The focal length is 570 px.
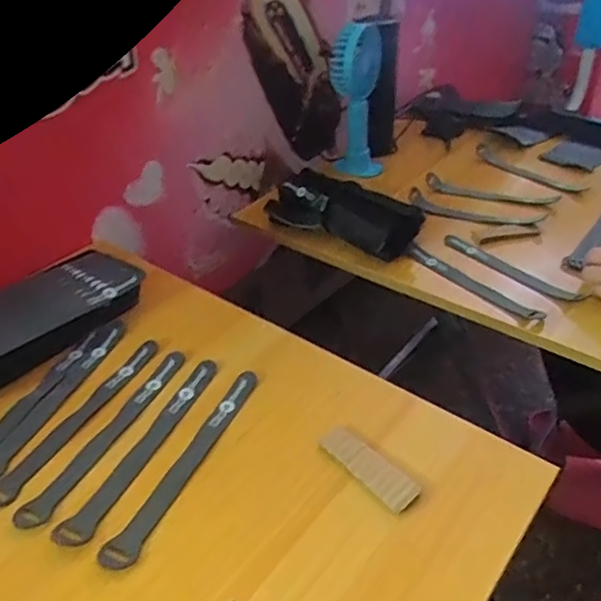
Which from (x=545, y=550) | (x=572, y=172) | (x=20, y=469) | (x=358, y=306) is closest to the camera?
(x=20, y=469)

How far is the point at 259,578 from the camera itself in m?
0.379

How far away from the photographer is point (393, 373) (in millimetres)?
1164

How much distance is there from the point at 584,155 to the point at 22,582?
3.231 feet

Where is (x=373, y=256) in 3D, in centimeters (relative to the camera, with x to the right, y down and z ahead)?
(9.1, -5.5, 71.0)

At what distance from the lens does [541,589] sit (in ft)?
2.967

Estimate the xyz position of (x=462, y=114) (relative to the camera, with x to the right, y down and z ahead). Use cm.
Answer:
(32.9, -37.8, 115.6)

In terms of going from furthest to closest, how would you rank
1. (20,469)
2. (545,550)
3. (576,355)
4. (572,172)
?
(545,550)
(572,172)
(576,355)
(20,469)

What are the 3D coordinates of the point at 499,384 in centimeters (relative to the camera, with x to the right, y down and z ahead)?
(44.3, 18.7, 126.8)

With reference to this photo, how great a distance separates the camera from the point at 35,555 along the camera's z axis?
1.283 ft

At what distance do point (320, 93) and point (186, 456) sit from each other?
79.9 centimetres

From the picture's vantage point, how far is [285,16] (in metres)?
0.808

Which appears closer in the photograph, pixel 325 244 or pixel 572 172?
pixel 325 244

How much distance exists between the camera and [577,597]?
0.896 meters

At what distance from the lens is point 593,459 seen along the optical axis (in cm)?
98.6

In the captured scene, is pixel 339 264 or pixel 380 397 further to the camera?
pixel 339 264

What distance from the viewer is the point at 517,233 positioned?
776 mm

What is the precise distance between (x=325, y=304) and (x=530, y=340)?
2.644 ft

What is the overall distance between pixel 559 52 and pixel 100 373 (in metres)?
1.178

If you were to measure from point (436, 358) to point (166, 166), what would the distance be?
24.14 inches

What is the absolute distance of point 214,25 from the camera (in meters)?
0.771

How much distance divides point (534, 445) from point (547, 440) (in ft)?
0.096

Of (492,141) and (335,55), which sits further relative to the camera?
(492,141)
